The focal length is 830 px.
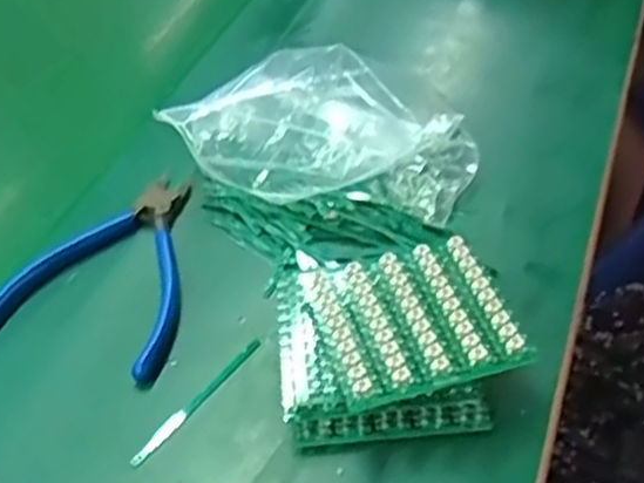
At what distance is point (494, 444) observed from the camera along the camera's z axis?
0.37 metres

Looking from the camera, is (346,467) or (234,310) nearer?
(346,467)

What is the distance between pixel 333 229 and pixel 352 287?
2.96 inches

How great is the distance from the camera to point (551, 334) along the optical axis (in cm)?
41.0

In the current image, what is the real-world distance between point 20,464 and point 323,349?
14.9 centimetres

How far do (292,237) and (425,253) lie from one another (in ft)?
0.29

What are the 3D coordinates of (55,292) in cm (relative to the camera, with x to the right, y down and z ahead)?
(-14.7, 2.8, 45.4)

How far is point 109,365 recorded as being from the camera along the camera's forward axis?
16.40 inches

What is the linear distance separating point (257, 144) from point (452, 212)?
132 mm

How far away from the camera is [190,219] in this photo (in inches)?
19.58

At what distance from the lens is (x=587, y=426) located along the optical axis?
2.755ft

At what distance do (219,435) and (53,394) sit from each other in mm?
88

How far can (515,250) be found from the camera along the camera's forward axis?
46.2cm

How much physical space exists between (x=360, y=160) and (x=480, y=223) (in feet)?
0.26

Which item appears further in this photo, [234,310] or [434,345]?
[234,310]

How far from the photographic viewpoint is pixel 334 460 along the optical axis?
0.37 metres

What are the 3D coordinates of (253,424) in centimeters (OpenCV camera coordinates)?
(-3.2, 8.6, 38.8)

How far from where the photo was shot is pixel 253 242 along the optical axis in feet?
1.55

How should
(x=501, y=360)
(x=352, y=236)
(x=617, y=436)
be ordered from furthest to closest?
1. (x=617, y=436)
2. (x=352, y=236)
3. (x=501, y=360)

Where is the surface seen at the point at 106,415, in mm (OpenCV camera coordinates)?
(-105, 84, 399)

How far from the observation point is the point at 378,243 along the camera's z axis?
46.1 centimetres

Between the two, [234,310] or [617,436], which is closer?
[234,310]

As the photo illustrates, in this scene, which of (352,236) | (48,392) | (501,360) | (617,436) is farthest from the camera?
(617,436)
